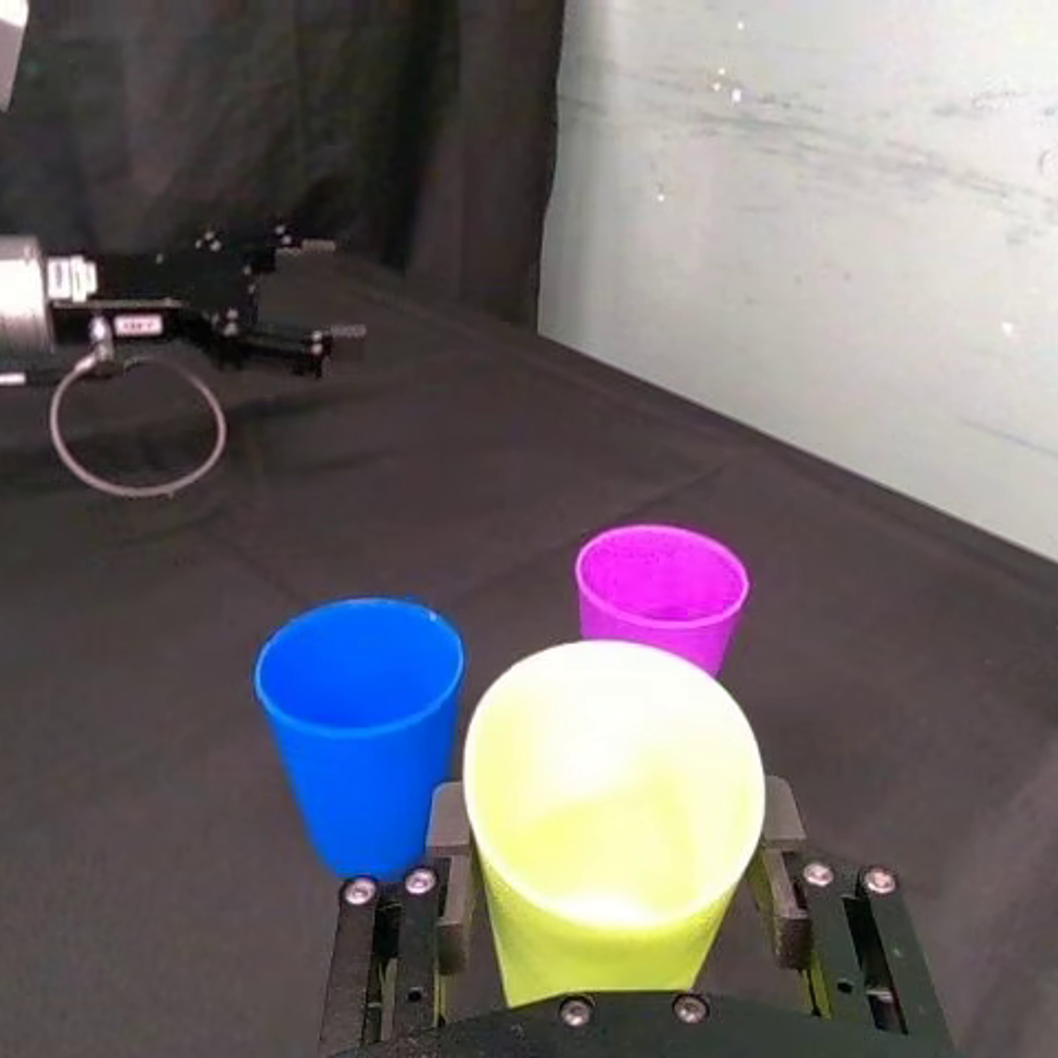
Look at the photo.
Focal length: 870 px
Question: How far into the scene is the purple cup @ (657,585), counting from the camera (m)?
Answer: 0.362m

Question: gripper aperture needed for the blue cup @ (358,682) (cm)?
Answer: 5.6cm

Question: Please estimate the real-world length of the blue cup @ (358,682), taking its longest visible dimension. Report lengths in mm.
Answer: 92mm

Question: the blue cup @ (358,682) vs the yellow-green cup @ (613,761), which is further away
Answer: The blue cup

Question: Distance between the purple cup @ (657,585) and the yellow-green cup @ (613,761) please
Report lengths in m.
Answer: 0.183m

